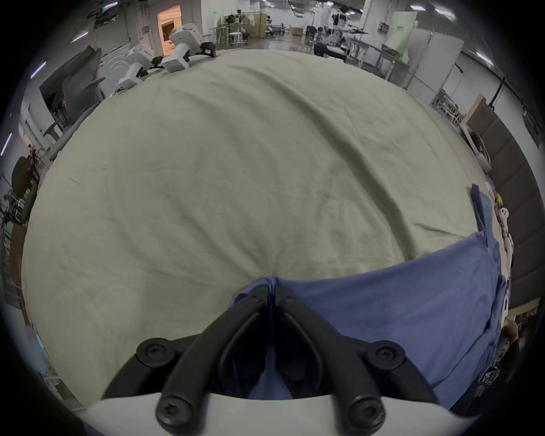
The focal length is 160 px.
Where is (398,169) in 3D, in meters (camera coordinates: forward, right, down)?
(0.147, 0.149, -0.058)

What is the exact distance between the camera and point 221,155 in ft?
0.43

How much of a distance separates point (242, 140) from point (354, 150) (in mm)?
113

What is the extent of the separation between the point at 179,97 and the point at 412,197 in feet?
1.21

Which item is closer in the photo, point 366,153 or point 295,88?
point 366,153

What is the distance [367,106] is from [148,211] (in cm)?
35.6

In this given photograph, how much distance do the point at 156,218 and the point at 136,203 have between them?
0.095 ft

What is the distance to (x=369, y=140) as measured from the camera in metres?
0.16

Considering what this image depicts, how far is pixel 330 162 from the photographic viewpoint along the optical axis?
0.14 metres

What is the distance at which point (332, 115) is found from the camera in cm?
17.5

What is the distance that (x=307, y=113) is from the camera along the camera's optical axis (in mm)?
169

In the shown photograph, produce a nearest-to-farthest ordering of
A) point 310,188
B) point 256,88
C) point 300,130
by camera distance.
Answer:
point 310,188, point 300,130, point 256,88

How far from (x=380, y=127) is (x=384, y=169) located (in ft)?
0.34

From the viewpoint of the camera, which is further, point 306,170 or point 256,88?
point 256,88

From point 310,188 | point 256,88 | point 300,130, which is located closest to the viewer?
point 310,188

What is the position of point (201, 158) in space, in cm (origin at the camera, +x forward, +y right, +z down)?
(13.0, -6.4, -5.4)

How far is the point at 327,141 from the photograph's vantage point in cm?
14.8

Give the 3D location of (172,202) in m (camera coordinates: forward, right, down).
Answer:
(0.116, -0.083, -0.014)

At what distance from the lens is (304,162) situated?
0.13 meters

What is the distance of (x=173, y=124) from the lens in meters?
0.15

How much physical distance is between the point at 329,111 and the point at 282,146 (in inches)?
4.35

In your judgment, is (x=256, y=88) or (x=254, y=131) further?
(x=256, y=88)

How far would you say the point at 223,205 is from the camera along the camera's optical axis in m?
0.12
